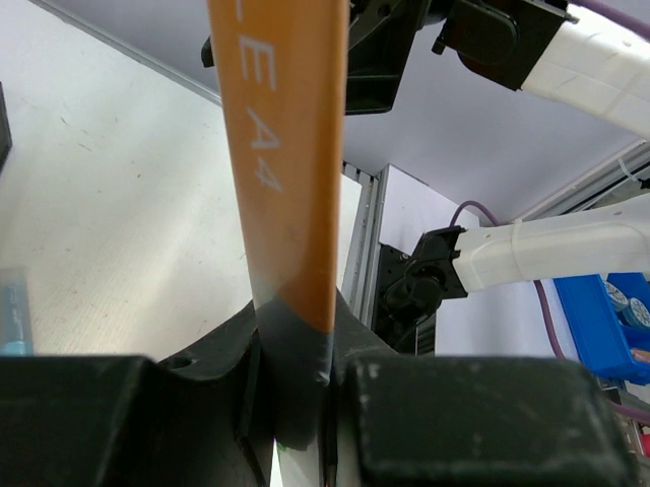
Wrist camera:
**depth check: the spot at <396, 442> vs the spot at <152, 127>, which is farther
1. the spot at <396, 442> 2. the spot at <152, 127>**
2

**Who is nearer to the camera, the spot at <223, 142> or the spot at <49, 206>?
1. the spot at <223, 142> 2. the spot at <49, 206>**
2

**What depth would a depth sensor at the camera report for the spot at <26, 82>?
1. 139.0 centimeters 2. 48.1 centimeters 3. 81.8 centimeters**
2

**Guess how far the spot at <229, 265> is from the lens.
1. 48.9 centimeters 2. 76.4 centimeters**
1

**The spot at <52, 297>: less than 70 centimeters from camera?
1. Yes 2. No**
1

